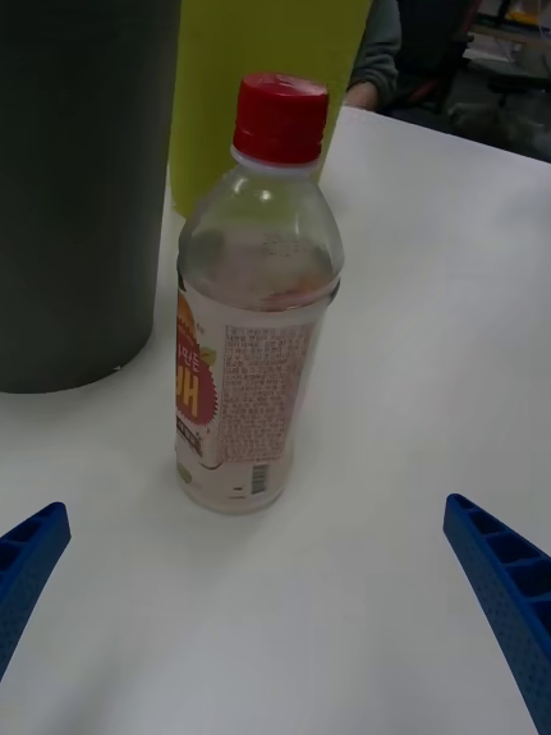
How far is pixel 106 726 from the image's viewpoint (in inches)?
7.87

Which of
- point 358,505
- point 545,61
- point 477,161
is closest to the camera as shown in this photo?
point 358,505

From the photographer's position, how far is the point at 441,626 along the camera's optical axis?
0.820 ft

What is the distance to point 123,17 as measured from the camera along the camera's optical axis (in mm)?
206

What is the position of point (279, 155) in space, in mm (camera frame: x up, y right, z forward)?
(70, 1, 166)

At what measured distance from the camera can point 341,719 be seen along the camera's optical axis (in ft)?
0.703

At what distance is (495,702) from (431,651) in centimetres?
3.2

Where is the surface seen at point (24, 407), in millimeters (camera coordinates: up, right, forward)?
(-25, -161, 316)

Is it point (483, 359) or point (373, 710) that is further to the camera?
point (483, 359)

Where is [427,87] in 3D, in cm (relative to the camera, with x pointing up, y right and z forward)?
(143.6, 77.9, 259.3)

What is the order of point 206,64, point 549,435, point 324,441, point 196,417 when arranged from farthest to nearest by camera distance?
point 206,64
point 549,435
point 324,441
point 196,417

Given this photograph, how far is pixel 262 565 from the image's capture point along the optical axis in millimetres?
261

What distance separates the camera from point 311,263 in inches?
7.27

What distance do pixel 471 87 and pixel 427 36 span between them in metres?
2.020

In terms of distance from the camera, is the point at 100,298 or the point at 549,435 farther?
the point at 549,435

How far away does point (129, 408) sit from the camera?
328 mm

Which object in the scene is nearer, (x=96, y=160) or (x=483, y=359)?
(x=96, y=160)

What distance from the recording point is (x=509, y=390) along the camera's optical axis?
395 mm

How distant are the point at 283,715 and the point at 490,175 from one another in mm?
771

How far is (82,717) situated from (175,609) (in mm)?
56

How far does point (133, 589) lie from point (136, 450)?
8.6 centimetres

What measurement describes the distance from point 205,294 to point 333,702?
18.5 centimetres

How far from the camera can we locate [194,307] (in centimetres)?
19.6
